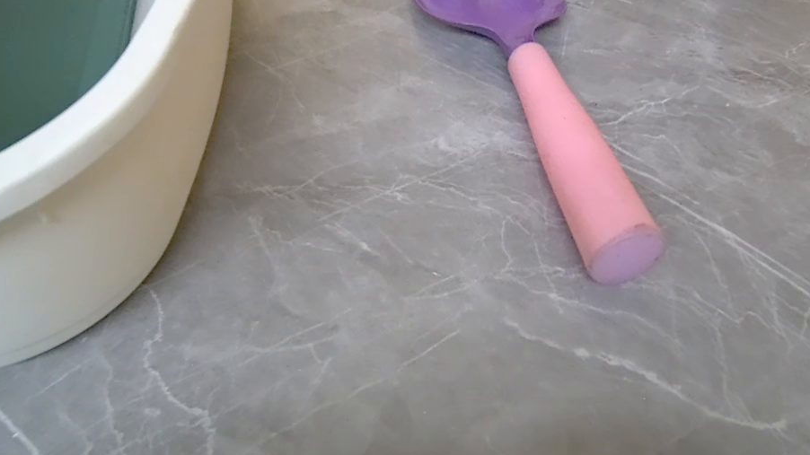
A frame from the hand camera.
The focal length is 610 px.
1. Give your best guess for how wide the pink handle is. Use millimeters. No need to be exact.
roughly 23 mm
